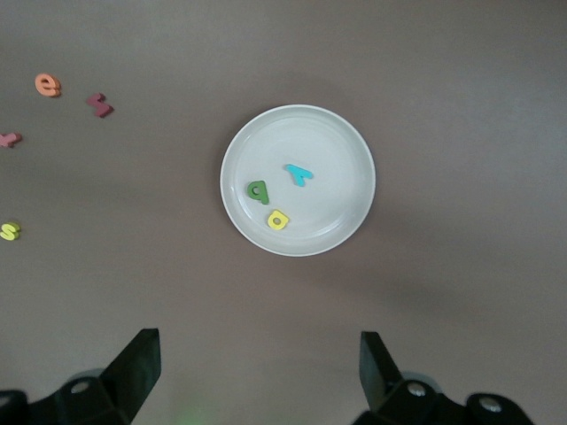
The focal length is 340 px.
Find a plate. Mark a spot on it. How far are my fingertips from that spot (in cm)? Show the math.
Where the fingertips would meet: at (263, 338), depth ~ 16.4 cm
Plate: at (298, 163), depth ~ 45.1 cm
Ahead = object depth - fingertip depth = 45.1 - 16.4 = 28.7 cm
Right of the fingertips ~ 2.7 cm
Down from the fingertips ~ -12.6 cm
Total distance = sqrt(ahead**2 + right**2 + down**2) = sqrt(28.7**2 + 2.7**2 + (-12.6)**2) = 31.5 cm
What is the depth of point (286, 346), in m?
0.54
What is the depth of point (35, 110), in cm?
44.1
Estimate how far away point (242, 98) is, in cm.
43.3
